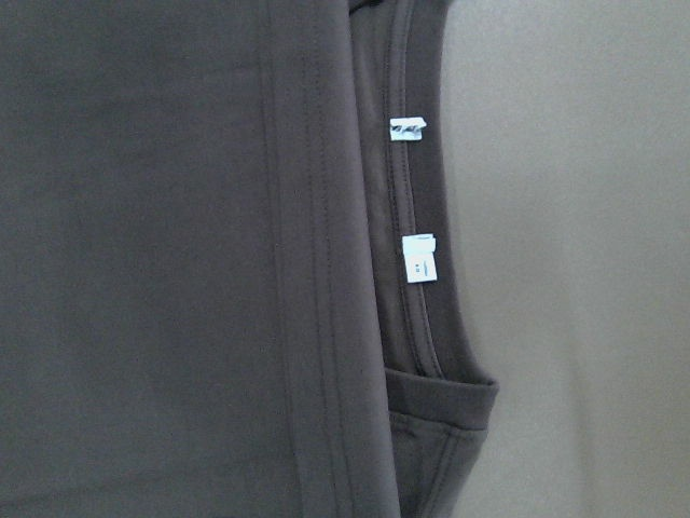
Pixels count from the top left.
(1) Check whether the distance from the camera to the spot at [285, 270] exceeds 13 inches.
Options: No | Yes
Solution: No
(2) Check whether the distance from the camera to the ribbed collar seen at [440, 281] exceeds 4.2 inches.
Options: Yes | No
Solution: Yes
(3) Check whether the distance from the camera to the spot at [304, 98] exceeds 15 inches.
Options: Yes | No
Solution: No
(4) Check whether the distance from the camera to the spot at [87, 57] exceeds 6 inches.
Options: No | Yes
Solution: Yes
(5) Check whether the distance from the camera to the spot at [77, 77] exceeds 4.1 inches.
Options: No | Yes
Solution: Yes
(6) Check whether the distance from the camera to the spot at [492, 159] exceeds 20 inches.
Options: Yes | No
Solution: No
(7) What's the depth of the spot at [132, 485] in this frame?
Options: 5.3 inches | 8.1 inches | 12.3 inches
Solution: 8.1 inches
